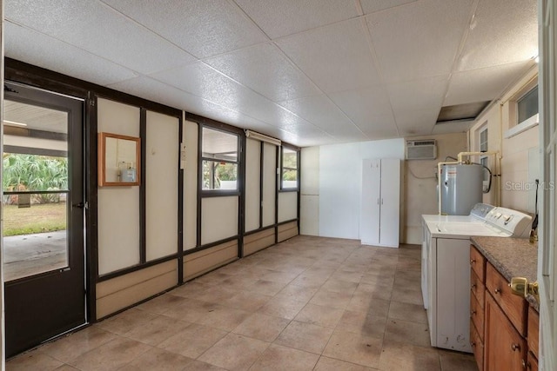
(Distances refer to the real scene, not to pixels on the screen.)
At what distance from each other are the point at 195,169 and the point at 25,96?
2.00 meters

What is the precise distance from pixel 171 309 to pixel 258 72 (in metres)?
2.64

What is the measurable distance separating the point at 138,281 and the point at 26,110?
1983 millimetres

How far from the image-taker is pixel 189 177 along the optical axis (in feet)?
12.6

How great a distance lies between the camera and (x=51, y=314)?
239cm

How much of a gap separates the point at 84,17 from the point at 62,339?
2606mm

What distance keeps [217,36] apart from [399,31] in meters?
1.21

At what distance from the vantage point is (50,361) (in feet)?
6.90

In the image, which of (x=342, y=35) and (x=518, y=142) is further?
(x=518, y=142)

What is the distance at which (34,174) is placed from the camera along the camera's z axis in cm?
231

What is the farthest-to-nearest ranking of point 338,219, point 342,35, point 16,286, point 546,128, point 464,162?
point 338,219 > point 464,162 > point 16,286 > point 342,35 > point 546,128

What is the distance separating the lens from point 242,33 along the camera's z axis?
1.79 metres

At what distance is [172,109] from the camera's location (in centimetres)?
353

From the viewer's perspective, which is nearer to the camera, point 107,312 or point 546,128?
point 546,128

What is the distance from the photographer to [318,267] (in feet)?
14.7

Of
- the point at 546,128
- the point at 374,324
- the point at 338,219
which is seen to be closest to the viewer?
the point at 546,128

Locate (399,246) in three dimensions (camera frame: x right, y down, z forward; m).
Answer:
(2.61, 1.32, 5.85)

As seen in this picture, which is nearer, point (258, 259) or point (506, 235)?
point (506, 235)

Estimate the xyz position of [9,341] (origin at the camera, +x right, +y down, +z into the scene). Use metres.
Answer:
(-2.11, 1.22, 2.12)

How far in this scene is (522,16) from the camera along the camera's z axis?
1.61 m

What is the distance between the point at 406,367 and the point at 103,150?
3271mm

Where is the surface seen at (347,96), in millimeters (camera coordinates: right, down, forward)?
(795, -1030, 3107)

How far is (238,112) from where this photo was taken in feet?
12.4
